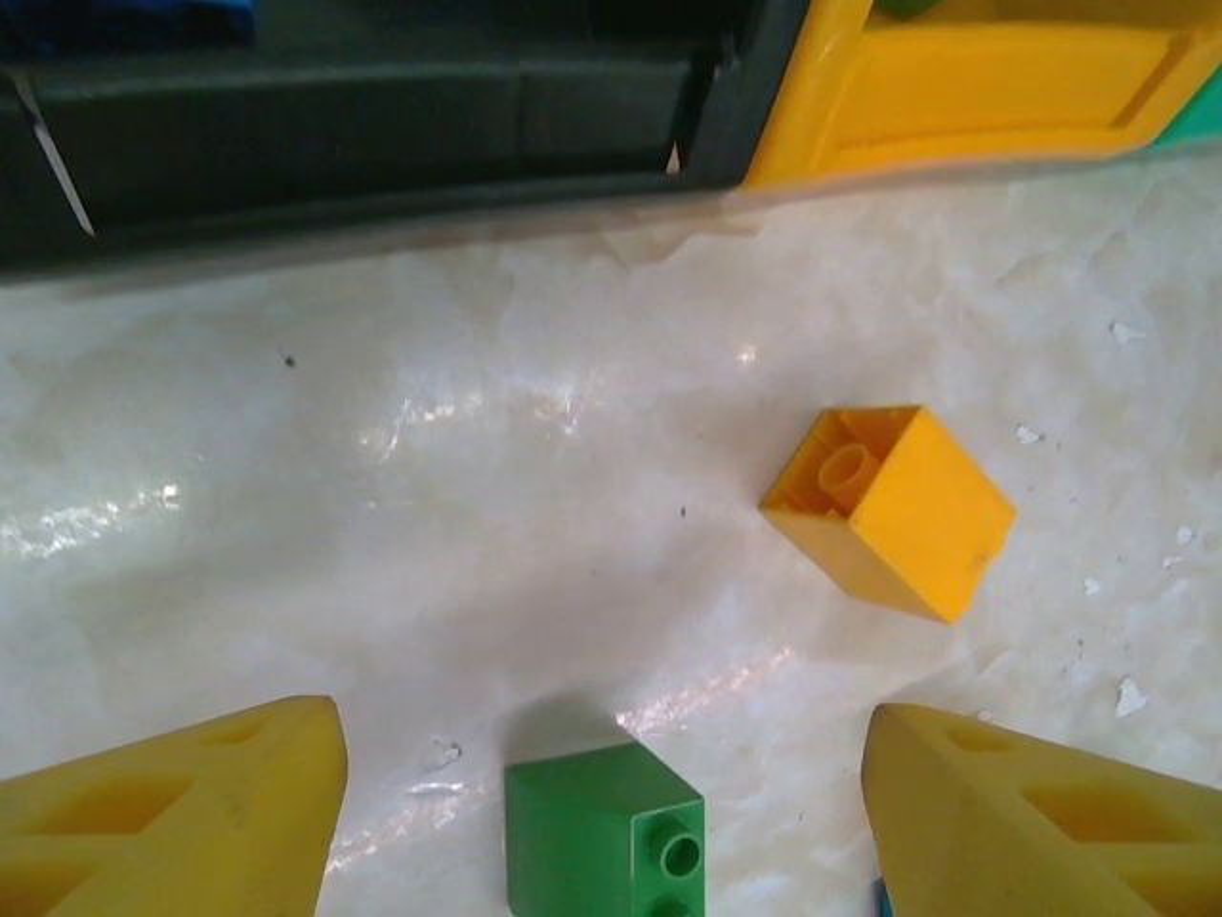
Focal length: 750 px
**Question:** Quick check: width of the orange brick at pixel (888, 512)?
**Answer:** around 49 millimetres

**Question:** How far away does the orange brick at pixel (888, 512) sit from the point where this was shot?
**Answer:** around 155 millimetres

**Question:** how far the green brick at pixel (602, 831) from the worktop at pixel (480, 480)
**Answer:** around 71 millimetres

